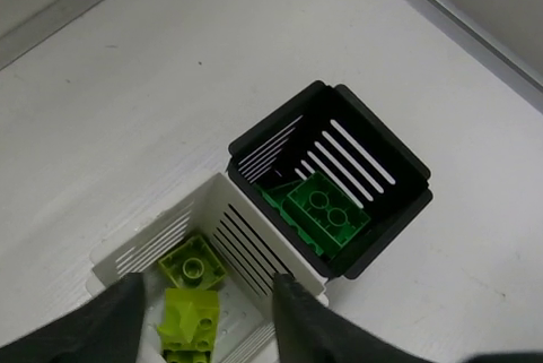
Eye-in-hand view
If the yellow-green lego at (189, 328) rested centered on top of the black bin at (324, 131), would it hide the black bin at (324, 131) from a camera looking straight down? no
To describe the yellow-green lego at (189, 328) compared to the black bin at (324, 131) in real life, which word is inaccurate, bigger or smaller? bigger
